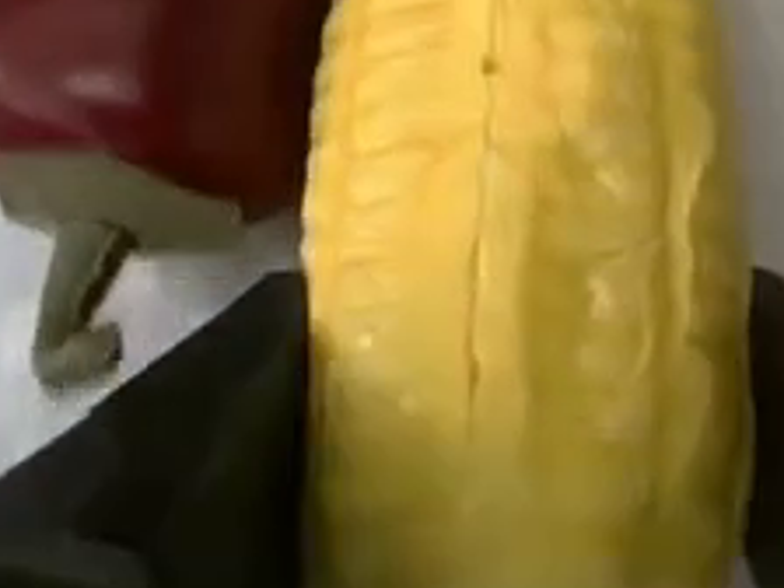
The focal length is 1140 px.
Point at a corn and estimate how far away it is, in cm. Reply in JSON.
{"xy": [526, 257], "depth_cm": 8.6}
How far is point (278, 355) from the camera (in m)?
0.085
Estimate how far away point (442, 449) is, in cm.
8.3
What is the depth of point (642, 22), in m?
0.096
